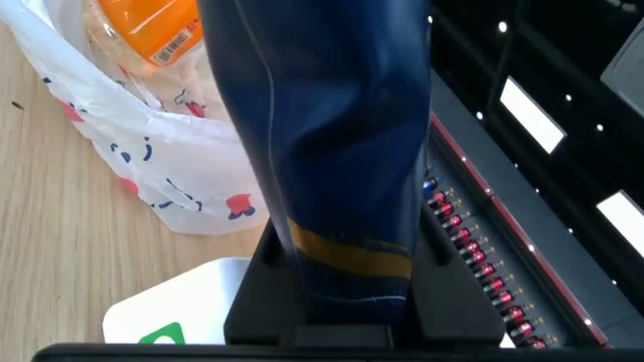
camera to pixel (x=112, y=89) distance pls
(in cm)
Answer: Roughly 11.7 cm.
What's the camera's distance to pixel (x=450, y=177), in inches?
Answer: Roughly 87.9 in.
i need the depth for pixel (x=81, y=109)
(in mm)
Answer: Roughly 125 mm.
